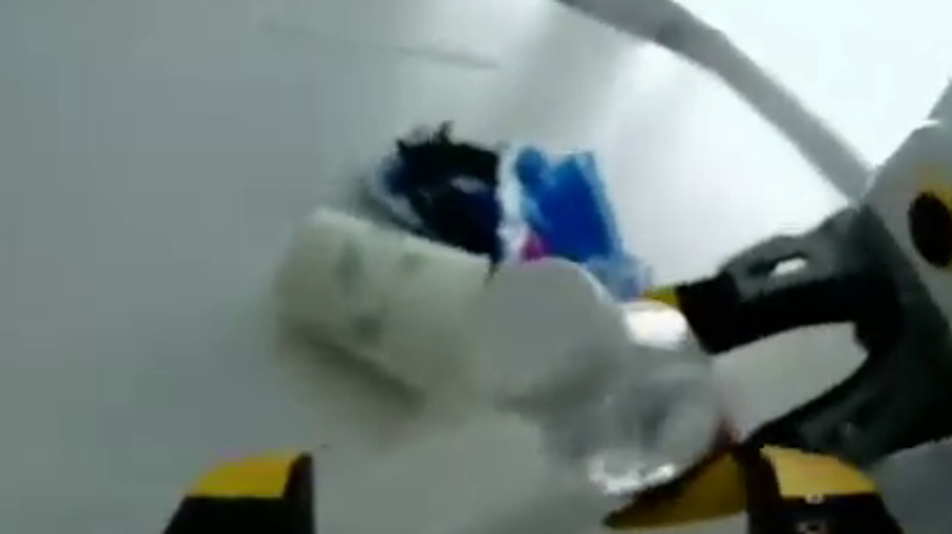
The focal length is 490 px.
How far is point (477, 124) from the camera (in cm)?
46.7
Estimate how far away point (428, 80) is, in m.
0.485
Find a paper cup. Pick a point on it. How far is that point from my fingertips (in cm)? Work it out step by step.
Where the fingertips would meet: at (514, 443), depth ~ 12.4 cm
Paper cup: at (388, 296), depth ~ 19.6 cm
Ahead = object depth - fingertip depth = 19.6 - 12.4 = 7.2 cm
Right of the fingertips ~ -5.3 cm
Down from the fingertips ~ -3.3 cm
Distance = sqrt(ahead**2 + right**2 + down**2) = sqrt(7.2**2 + (-5.3)**2 + (-3.3)**2) = 9.5 cm
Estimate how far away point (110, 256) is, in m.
0.183
